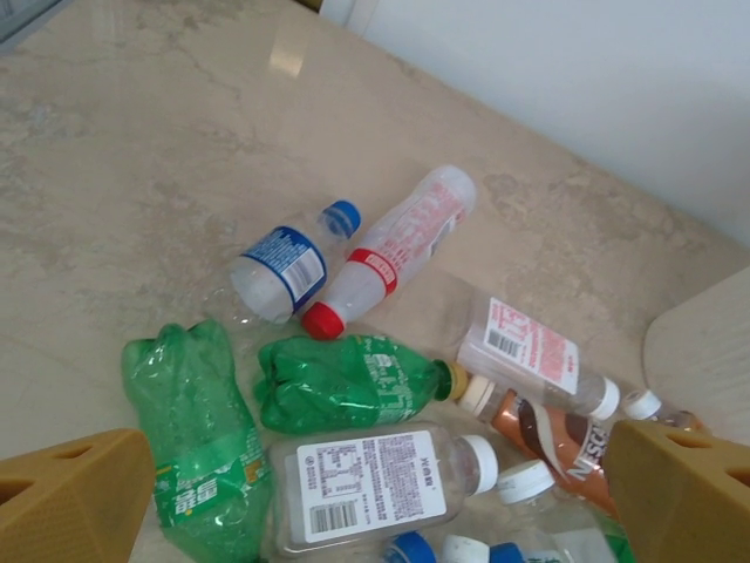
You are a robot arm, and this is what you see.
* **the green bottle at <353, 381> approach depth from the fingertips:** 17.4 cm
* **the blue-capped bottle at <279, 272> lateral displacement from the gripper axis:** 6.2 cm to the left
* **remaining stroke from the fingertips to the red cap at <324, 325>:** 21.5 cm
* **side offset from the gripper to the red cap at <324, 325>:** 3.6 cm to the left
* **jaw tips to the blue-capped bottle at <279, 272> forward along the approach axis:** 20.4 cm
* **the green bottle at <353, 381> side relative to gripper (left/right):** Left
